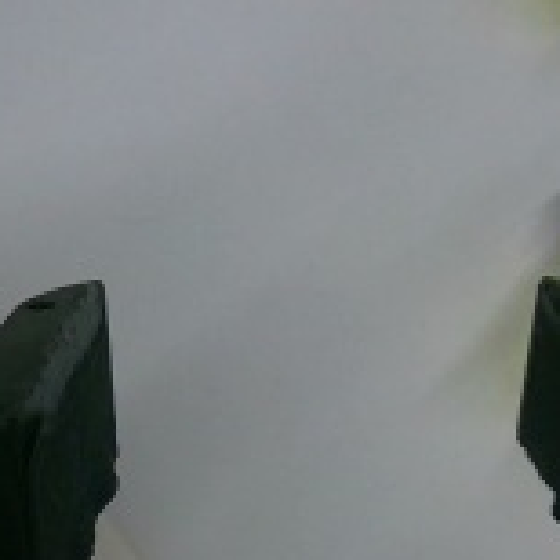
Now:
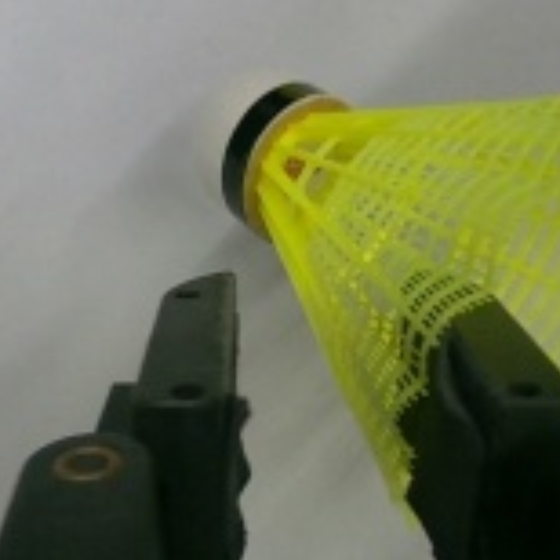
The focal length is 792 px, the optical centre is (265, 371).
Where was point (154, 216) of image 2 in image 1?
[461, 352]
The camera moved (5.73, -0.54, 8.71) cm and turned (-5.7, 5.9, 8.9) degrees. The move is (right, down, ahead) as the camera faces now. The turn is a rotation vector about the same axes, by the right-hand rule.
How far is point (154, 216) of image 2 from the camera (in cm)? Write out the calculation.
Same point in image 1: (461, 352)
Lens distortion: small
Without the rotation = (461, 352) rotated by (5.7, -5.9, -8.9) degrees = (367, 250)
Parallax in x = 367 − 154 = 213 px
Pixels from centre = 367 − 265 = 102 px
Depth = (focal length × move right − pixels from centre × move ahead) / parallax = (792 × 5.73 − 102 × 8.71) / 213 = (4538.16 − 888.42) / 213 = 3649.74 / 213 = 17.1 cm
